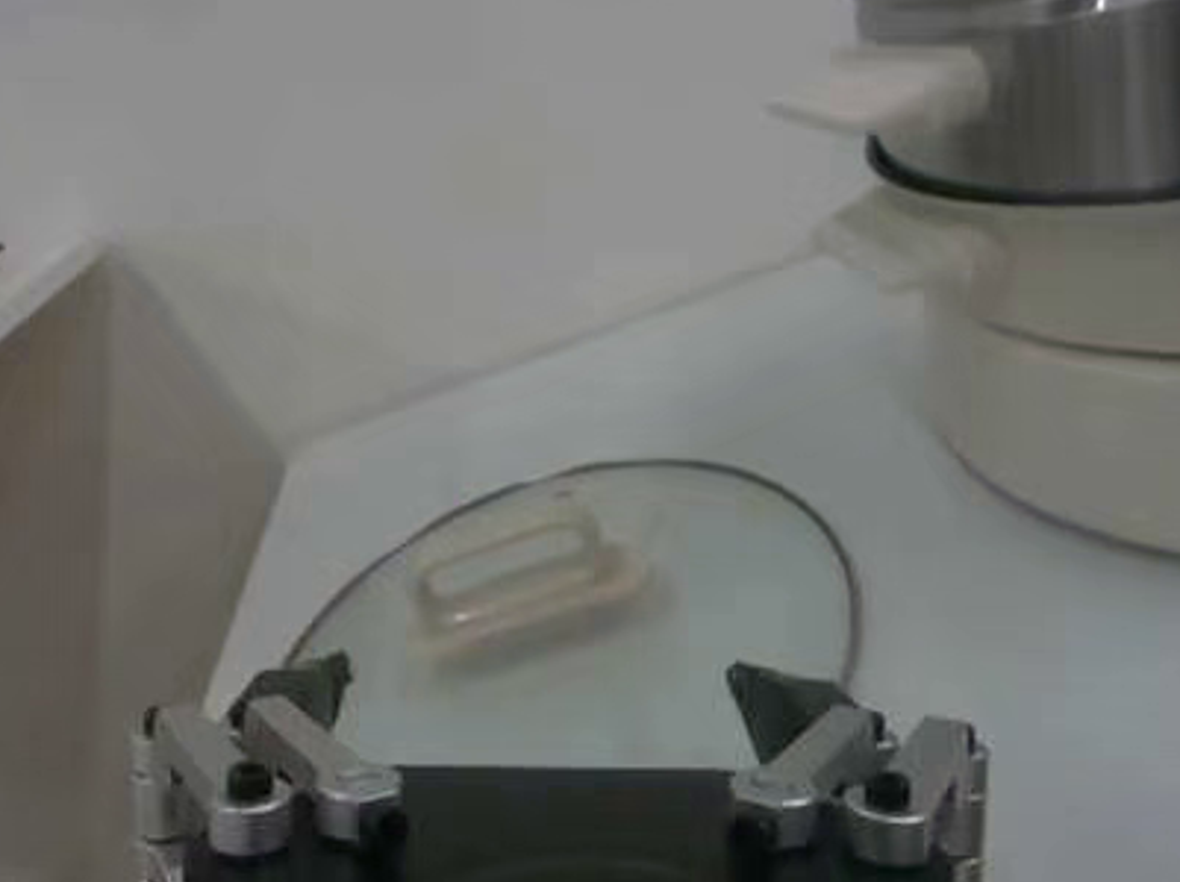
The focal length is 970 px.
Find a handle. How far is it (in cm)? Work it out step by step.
Pixel: (896, 86)
Edge pixels: (810, 91), (987, 91)
Span in pixels = 987 − 810 = 177 px
Physical span ≈ 6.0 cm
Depth = focal length × physical span ÷ span in pixels = 970 × 6.0 ÷ 177 = 32.9 cm
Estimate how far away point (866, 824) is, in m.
0.143
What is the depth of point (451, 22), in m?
0.633
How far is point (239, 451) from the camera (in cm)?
76.5
